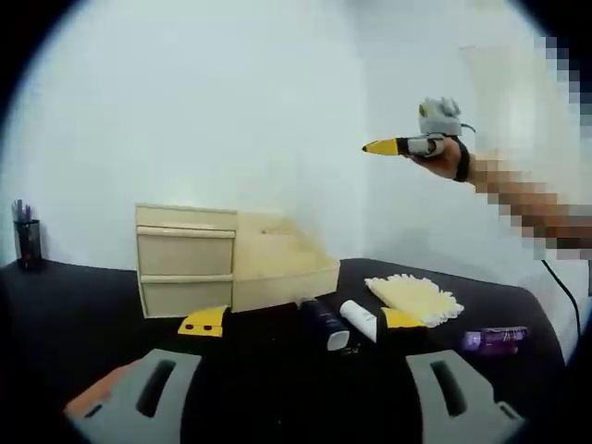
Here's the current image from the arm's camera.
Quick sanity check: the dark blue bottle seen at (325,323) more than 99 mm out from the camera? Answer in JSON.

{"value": true}

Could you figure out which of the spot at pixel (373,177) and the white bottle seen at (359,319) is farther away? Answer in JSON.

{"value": "spot at pixel (373,177)"}

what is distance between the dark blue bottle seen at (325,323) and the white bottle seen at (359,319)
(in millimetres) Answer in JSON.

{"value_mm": 58}

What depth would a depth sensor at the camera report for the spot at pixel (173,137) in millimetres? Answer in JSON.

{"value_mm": 340}

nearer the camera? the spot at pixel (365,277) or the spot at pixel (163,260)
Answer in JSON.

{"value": "spot at pixel (163,260)"}

